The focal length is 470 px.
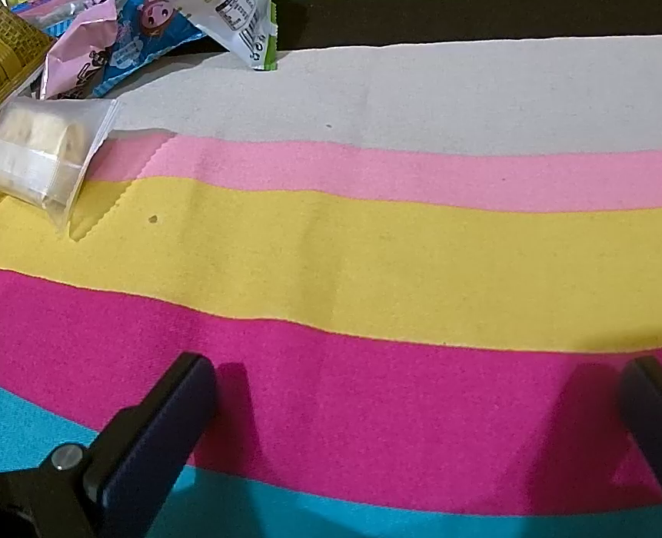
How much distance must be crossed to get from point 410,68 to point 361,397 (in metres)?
0.114

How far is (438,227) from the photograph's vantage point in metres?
0.123

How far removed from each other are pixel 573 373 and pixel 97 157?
0.573ft

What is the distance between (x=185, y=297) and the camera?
0.127 meters

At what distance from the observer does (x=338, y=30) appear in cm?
17.2

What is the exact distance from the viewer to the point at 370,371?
0.362ft

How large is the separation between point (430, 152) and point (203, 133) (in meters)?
0.080

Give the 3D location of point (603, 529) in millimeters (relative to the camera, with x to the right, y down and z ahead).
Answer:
(59, 63, 83)

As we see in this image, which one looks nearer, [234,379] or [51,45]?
[234,379]

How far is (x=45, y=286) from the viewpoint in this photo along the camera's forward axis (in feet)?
0.450

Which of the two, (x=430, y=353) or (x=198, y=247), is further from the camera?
(x=198, y=247)

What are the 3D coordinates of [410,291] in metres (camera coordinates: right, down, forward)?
(0.020, 0.006, 0.117)

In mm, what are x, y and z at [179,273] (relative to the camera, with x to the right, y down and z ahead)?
(-44, 2, 131)

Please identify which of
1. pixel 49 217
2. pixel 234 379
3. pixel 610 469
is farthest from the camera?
pixel 49 217

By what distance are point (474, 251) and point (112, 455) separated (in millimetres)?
98

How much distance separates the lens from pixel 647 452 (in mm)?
79

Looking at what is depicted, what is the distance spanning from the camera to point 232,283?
0.416 ft

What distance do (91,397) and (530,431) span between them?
115 mm

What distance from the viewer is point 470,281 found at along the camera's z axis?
11.5 cm

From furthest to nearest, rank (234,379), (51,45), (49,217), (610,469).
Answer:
(51,45)
(49,217)
(234,379)
(610,469)

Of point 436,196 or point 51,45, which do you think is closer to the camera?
point 436,196

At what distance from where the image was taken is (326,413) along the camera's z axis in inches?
4.25

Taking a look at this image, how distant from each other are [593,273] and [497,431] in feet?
0.158
